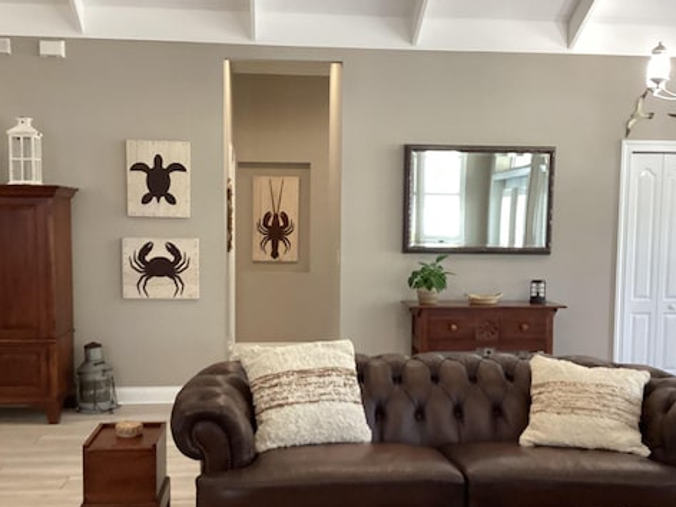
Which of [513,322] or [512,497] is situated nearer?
[512,497]

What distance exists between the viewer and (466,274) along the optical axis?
6.04m

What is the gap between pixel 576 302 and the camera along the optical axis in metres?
6.12

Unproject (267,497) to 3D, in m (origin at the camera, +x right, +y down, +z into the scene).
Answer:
(-0.27, 0.93, 2.87)

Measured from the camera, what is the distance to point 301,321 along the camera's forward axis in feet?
28.6

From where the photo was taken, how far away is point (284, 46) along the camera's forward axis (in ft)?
19.1

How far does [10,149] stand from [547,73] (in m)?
4.06

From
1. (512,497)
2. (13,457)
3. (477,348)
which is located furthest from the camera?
(477,348)

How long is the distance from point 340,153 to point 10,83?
2.51 m

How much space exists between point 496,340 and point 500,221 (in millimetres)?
1002

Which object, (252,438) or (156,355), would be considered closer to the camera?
(252,438)

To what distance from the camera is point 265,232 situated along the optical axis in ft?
28.7

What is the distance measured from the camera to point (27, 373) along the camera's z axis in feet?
17.4

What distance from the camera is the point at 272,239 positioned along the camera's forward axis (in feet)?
28.7

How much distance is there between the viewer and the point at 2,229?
5.28m

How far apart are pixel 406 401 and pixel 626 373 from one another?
1001 millimetres

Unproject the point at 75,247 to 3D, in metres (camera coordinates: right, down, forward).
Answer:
(-2.00, -0.05, 5.82)

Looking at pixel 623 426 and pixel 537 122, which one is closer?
pixel 623 426

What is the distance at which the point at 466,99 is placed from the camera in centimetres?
600

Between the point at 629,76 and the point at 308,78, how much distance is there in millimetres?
3707

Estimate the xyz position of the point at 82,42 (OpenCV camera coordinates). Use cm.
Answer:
(-190, -157, 576)

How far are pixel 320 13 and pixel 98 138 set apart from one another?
6.29ft

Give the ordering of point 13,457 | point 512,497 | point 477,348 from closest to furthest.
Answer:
point 512,497
point 13,457
point 477,348
